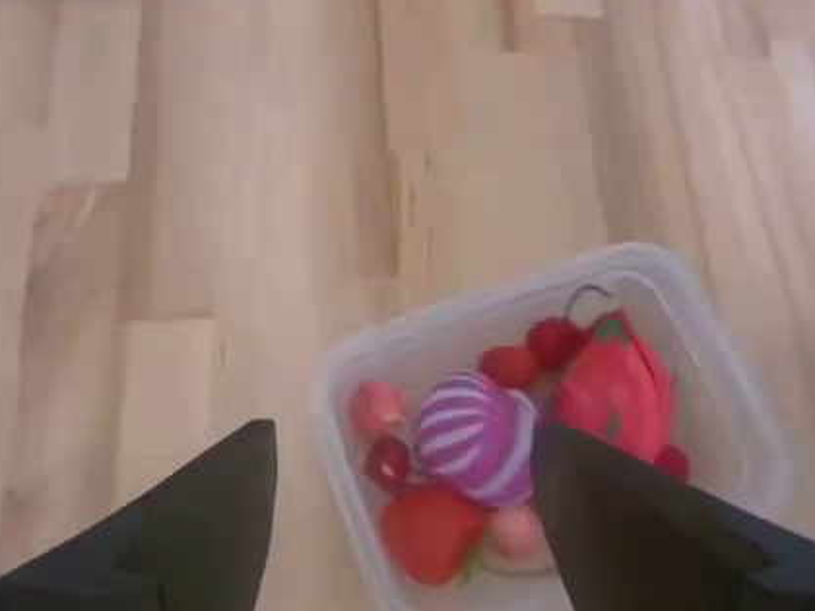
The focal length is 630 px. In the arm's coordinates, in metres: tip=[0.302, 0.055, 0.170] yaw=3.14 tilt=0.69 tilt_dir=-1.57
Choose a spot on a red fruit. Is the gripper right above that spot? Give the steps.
Red fruit: pixel (433, 522)
Where the gripper would land: (382, 504)
Offset right in the image: about 0.020 m
Offset up in the image: about -0.008 m
Image right, in the arm's axes = (cos(yaw), sin(yaw)) = (cos(3.14), sin(3.14)) = (-1.000, 0.002)
Image up, in the arm's axes = (-sin(yaw), cos(yaw)) = (-0.002, -1.000)
Move = offset right * image right + offset up * image up = 0.020 * (-1.000, 0.002) + (-0.008) * (-0.002, -1.000) = (-0.020, 0.008) m
Target = tip + move = (0.302, 0.055) + (-0.020, 0.008) = (0.282, 0.063) m
Distance to move = sqrt((-0.020)^2 + 0.008^2) = 0.022 m
Lined up (within 0.02 m)? 0.022 >= 0.02, so no
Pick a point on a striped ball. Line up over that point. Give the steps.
Striped ball: pixel (478, 416)
Where the gripper would land: (382, 504)
Offset right in the image: about 0.038 m
Offset up in the image: about 0.032 m
Image right, in the arm's axes = (cos(yaw), sin(yaw)) = (cos(3.14), sin(3.14)) = (-1.000, 0.002)
Image up, in the arm's axes = (-sin(yaw), cos(yaw)) = (-0.002, -1.000)
Move = offset right * image right + offset up * image up = 0.038 * (-1.000, 0.002) + 0.032 * (-0.002, -1.000) = (-0.038, -0.032) m
Target = tip + move = (0.302, 0.055) + (-0.038, -0.032) = (0.264, 0.023) m
Distance to move = sqrt((-0.038)^2 + (-0.032)^2) = 0.050 m
Already lined up (within 0.02 m)? 0.050 >= 0.02, so no
